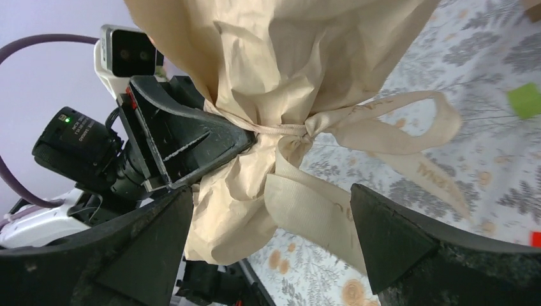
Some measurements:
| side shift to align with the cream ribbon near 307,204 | 19 millimeters right. |
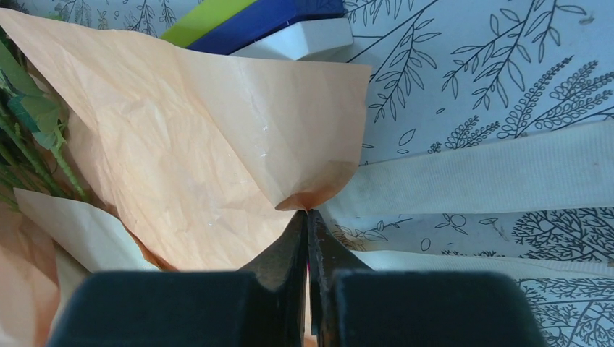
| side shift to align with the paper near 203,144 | 55 millimeters left. |
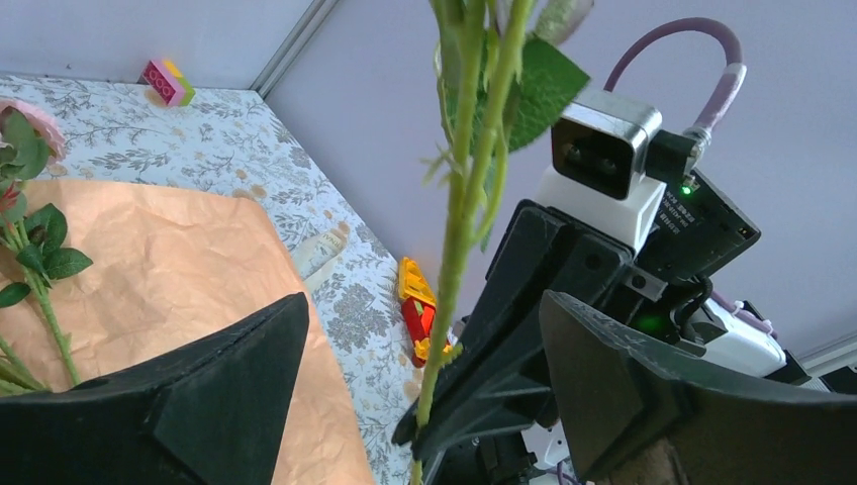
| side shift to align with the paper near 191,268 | 270 millimeters left. |
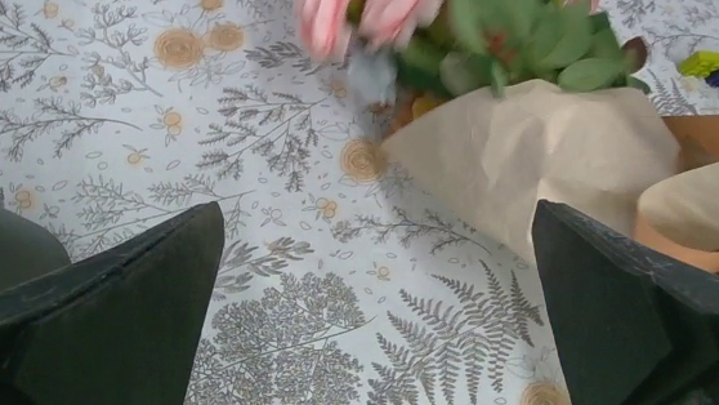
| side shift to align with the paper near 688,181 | 149 millimeters right. |
